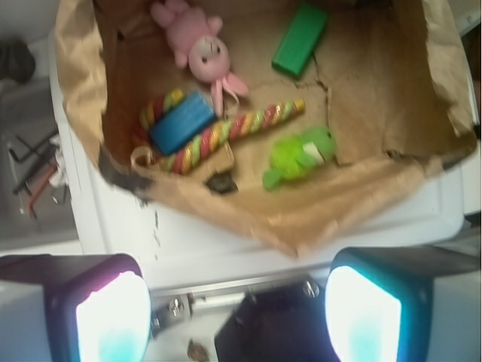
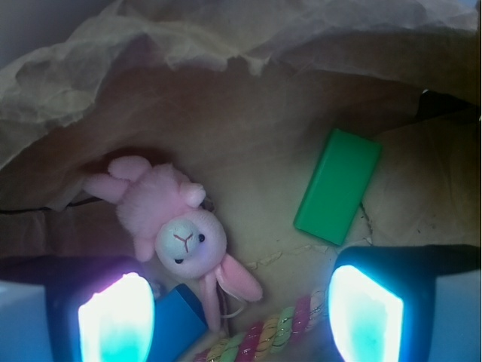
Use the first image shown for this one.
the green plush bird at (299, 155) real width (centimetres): 3.6
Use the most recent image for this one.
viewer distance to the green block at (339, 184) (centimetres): 13.4
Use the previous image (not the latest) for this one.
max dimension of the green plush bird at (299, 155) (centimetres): 6.1
